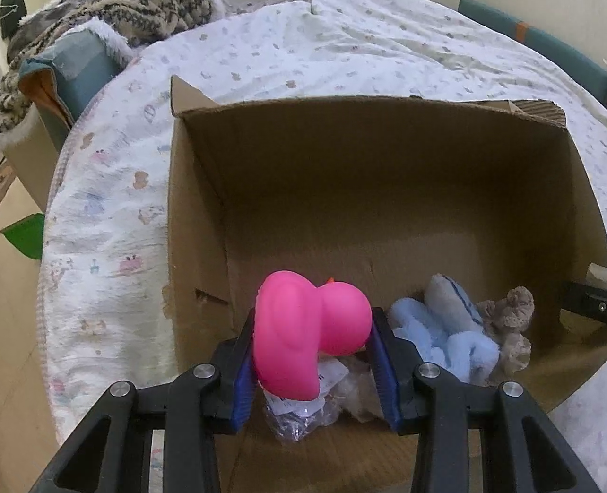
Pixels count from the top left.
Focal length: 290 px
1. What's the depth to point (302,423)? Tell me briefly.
Looks like 6.1 in.
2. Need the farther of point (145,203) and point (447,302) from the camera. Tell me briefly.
The farther one is point (145,203).
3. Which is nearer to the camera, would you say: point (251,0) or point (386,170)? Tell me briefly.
It's point (386,170).
